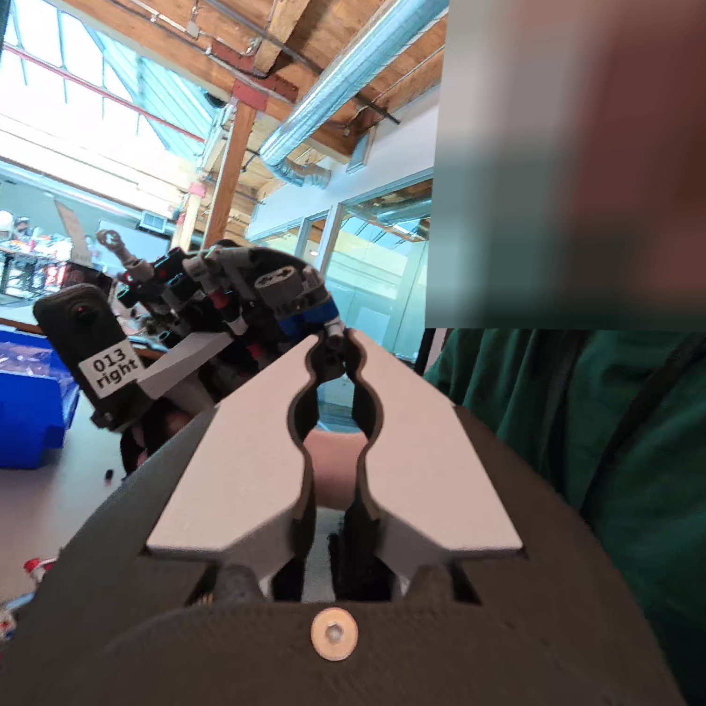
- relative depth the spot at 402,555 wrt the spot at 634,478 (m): -0.19
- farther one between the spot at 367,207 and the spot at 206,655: spot at 367,207
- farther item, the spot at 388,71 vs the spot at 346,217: spot at 346,217
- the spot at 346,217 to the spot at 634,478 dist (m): 4.91
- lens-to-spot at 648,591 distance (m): 0.24
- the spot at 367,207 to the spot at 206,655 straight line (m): 4.82
